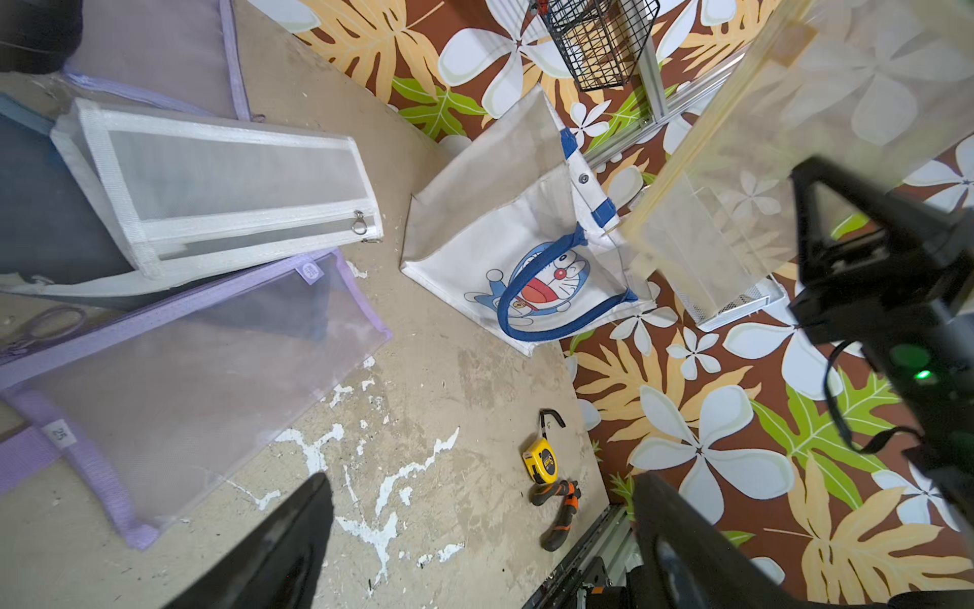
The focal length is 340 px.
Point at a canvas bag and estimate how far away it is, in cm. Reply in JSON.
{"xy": [509, 246], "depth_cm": 42.3}
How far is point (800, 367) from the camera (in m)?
0.595
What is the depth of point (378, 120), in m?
0.538
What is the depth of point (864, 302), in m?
0.207
